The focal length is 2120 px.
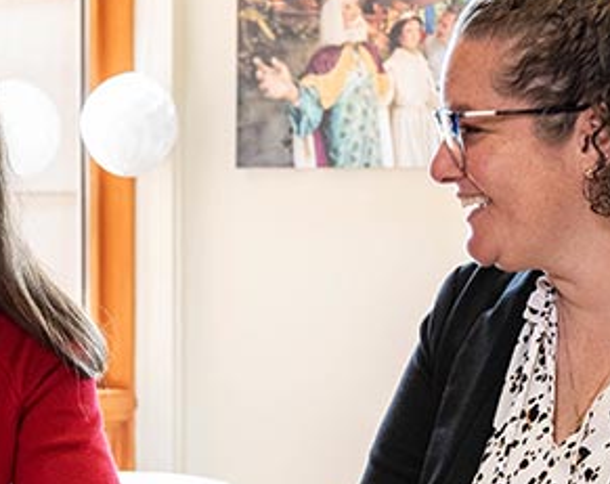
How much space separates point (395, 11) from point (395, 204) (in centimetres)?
43

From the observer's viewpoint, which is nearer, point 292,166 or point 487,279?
point 487,279

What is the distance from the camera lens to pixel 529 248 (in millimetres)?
2288

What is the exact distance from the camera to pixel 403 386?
8.06 ft

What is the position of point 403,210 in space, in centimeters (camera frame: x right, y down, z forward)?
(22, -7, 476)

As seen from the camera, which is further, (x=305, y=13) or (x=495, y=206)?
(x=305, y=13)

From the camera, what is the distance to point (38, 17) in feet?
16.2

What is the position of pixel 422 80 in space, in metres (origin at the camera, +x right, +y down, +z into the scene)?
(0.26, -0.36, 4.73)

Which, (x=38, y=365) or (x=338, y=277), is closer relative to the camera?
(x=38, y=365)

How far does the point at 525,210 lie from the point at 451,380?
0.22m

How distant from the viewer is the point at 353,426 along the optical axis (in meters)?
4.81

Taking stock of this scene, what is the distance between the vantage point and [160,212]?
16.3 ft

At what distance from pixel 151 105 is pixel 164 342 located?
58 centimetres

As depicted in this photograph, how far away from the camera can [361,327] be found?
4811 millimetres

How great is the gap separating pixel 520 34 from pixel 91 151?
2612mm

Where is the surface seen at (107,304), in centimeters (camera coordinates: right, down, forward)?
(-47, 15, 503)

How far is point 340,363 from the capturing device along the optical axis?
484 cm

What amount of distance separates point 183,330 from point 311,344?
0.33 m

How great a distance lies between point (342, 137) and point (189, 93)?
425 mm

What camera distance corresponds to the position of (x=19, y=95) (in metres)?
4.65

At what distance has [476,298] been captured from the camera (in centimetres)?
247
